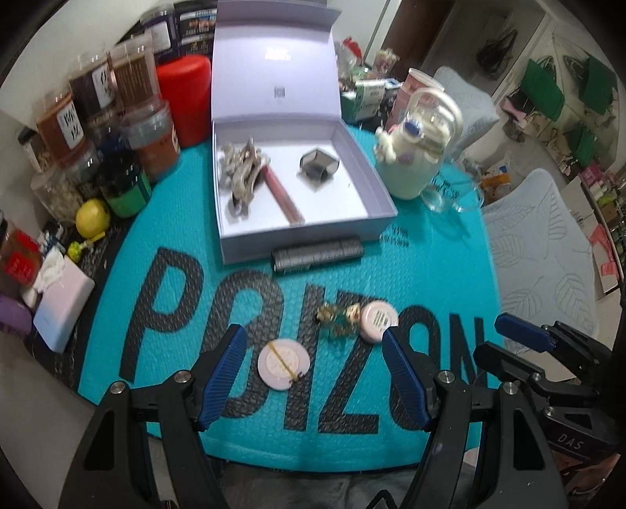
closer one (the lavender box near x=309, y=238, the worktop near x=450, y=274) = lavender box
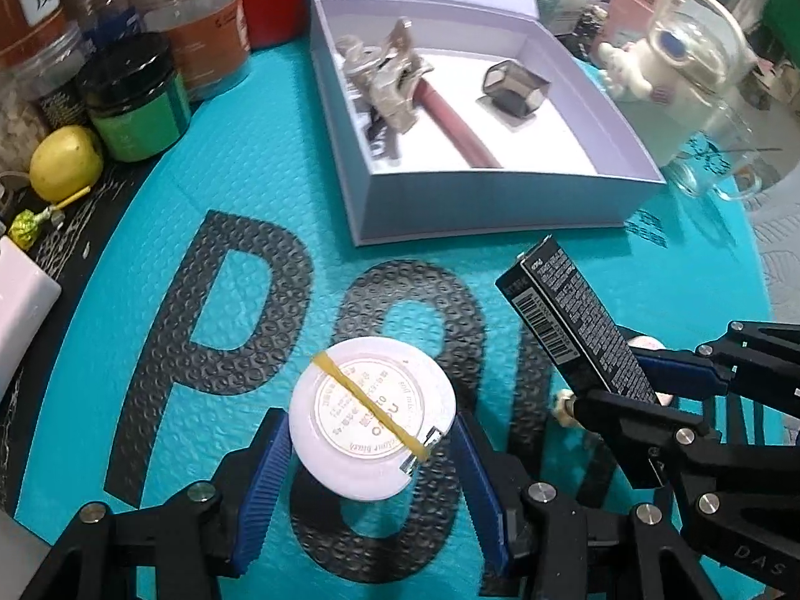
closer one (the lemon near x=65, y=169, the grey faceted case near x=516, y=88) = lemon
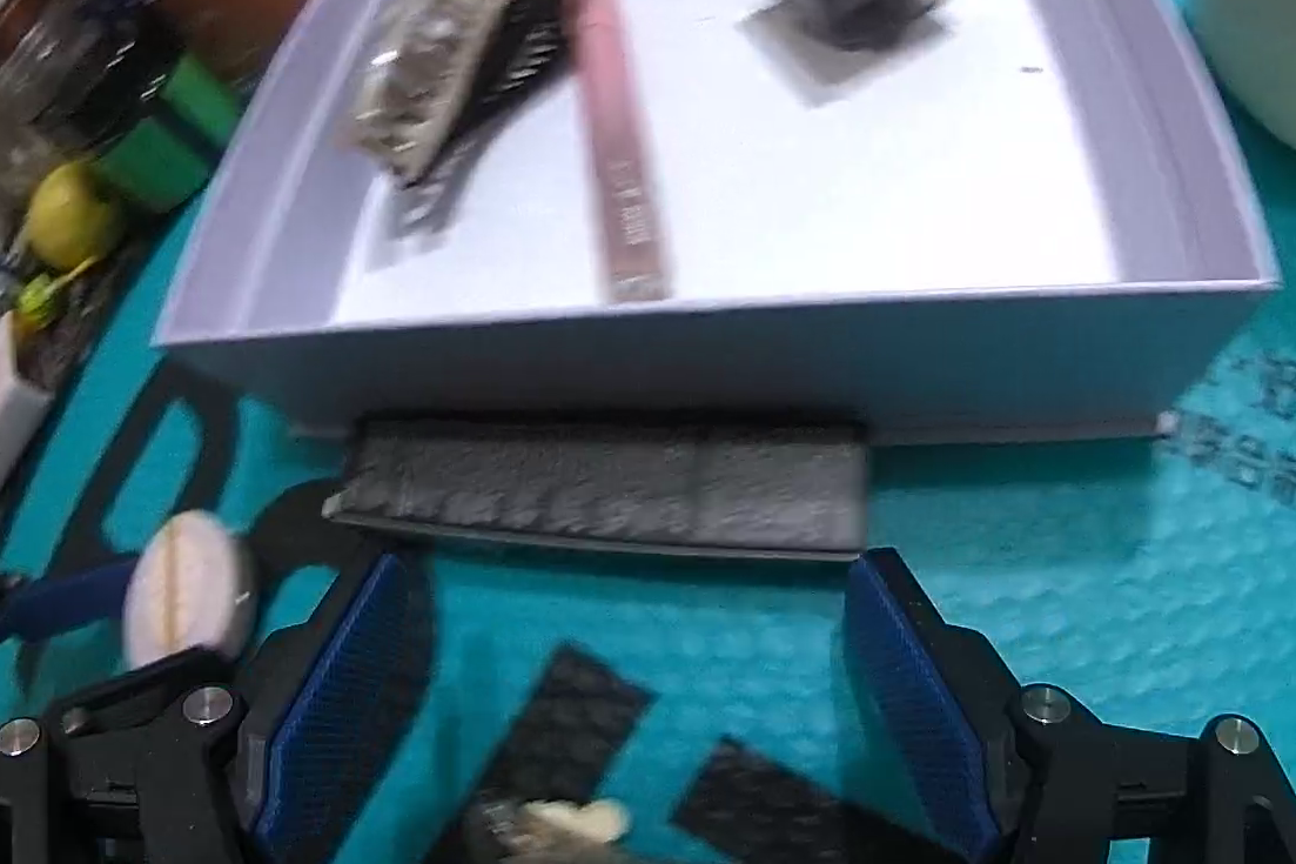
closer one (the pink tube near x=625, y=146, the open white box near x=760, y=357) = open white box
